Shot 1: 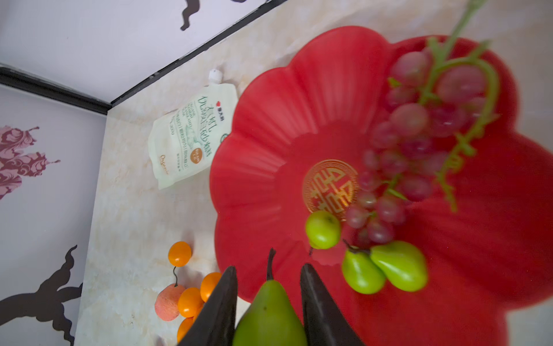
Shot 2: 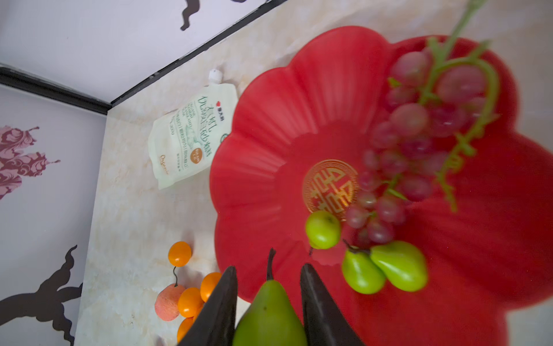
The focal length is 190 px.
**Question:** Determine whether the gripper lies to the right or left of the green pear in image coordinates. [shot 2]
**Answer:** Left

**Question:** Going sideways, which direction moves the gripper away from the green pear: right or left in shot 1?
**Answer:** Left

